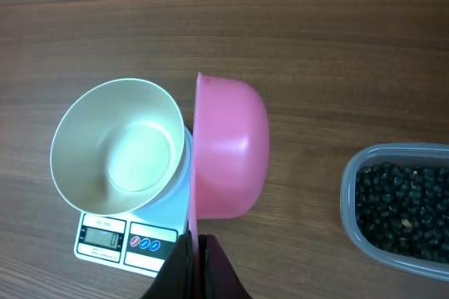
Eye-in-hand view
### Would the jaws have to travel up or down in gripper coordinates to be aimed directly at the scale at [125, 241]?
Down

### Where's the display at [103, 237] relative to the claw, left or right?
Left

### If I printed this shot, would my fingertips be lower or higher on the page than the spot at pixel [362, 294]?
Higher

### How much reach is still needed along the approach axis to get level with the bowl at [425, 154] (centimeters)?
Approx. 17 cm

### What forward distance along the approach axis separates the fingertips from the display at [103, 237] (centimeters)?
Approx. 21 cm

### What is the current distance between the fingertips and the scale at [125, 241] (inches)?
Approx. 11 in

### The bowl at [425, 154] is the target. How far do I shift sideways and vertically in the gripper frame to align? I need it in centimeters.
Right: 22 cm / down: 4 cm

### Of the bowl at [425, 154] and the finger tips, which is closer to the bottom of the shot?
The finger tips

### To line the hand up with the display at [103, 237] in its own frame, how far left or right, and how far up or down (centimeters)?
Left: 13 cm / down: 19 cm

